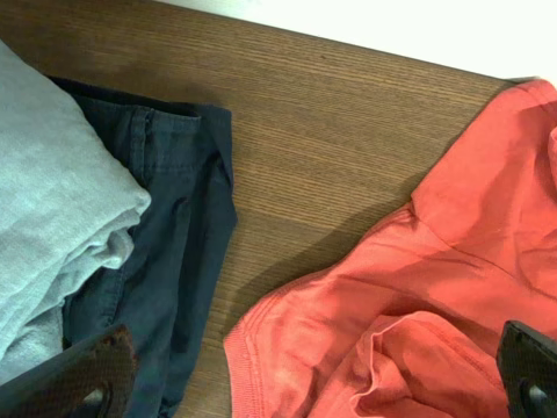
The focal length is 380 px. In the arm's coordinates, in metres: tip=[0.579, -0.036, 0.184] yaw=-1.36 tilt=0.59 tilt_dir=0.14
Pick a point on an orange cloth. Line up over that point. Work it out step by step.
Orange cloth: at (530, 237)
Spot straight below the gripper: (305, 290)
Offset right in the image ~ 0.171 m
Offset up in the image ~ 0.038 m
Image right, in the arm's axes = (cos(yaw), sin(yaw)) = (cos(-1.36), sin(-1.36)) = (0.209, -0.978)
Image up, in the arm's axes = (-sin(yaw), cos(yaw)) = (0.978, 0.209)
Move = offset right * image right + offset up * image up = 0.171 * (0.209, -0.978) + 0.038 * (0.978, 0.209) = (0.073, -0.159) m
Target = tip + move = (0.579, -0.036) + (0.073, -0.159) = (0.652, -0.195) m
Distance to move = sqrt(0.073**2 + (-0.159)**2) = 0.175 m
Lined up before moving (within 0.02 m)? 0.175 >= 0.02, so no
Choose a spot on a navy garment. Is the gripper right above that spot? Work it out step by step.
Navy garment: at (167, 138)
Spot straight below the gripper: (305, 290)
Offset right in the image ~ -0.090 m
Offset up in the image ~ 0.096 m
Image right, in the arm's axes = (cos(yaw), sin(yaw)) = (cos(-1.36), sin(-1.36)) = (0.209, -0.978)
Image up, in the arm's axes = (-sin(yaw), cos(yaw)) = (0.978, 0.209)
Move = offset right * image right + offset up * image up = -0.090 * (0.209, -0.978) + 0.096 * (0.978, 0.209) = (0.075, 0.108) m
Target = tip + move = (0.579, -0.036) + (0.075, 0.108) = (0.654, 0.072) m
Distance to move = sqrt(0.075**2 + 0.108**2) = 0.131 m
Lined up (within 0.02 m)? 0.131 >= 0.02, so no
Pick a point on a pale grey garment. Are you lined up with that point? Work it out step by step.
Pale grey garment: at (45, 199)
Spot straight below the gripper: (305, 290)
Offset right in the image ~ -0.137 m
Offset up in the image ~ 0.051 m
Image right, in the arm's axes = (cos(yaw), sin(yaw)) = (cos(-1.36), sin(-1.36)) = (0.209, -0.978)
Image up, in the arm's axes = (-sin(yaw), cos(yaw)) = (0.978, 0.209)
Move = offset right * image right + offset up * image up = -0.137 * (0.209, -0.978) + 0.051 * (0.978, 0.209) = (0.021, 0.145) m
Target = tip + move = (0.579, -0.036) + (0.021, 0.145) = (0.600, 0.109) m
Distance to move = sqrt(0.021**2 + 0.145**2) = 0.147 m
Lined up (within 0.02 m)? 0.147 >= 0.02, so no
